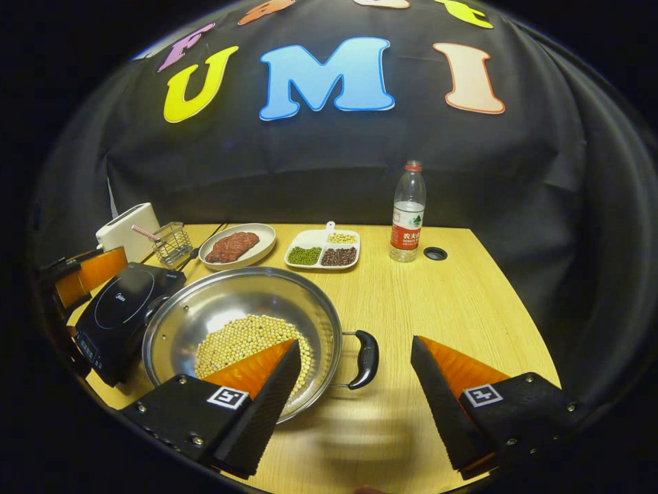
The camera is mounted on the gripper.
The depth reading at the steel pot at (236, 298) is 33cm.
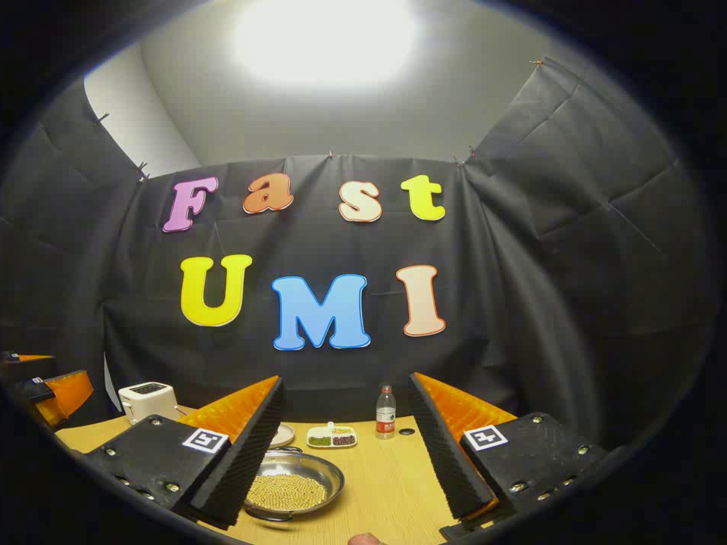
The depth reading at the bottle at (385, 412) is 64cm.
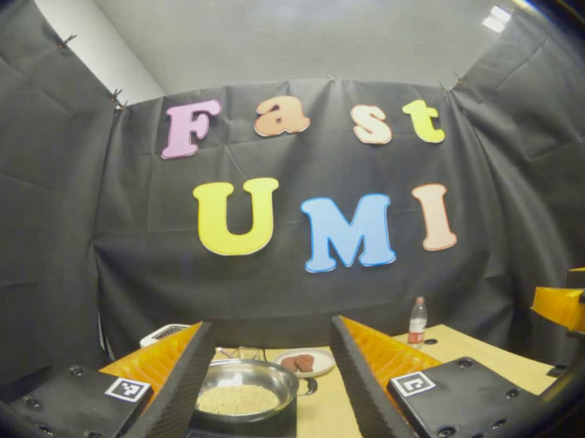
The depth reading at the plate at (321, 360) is 73cm.
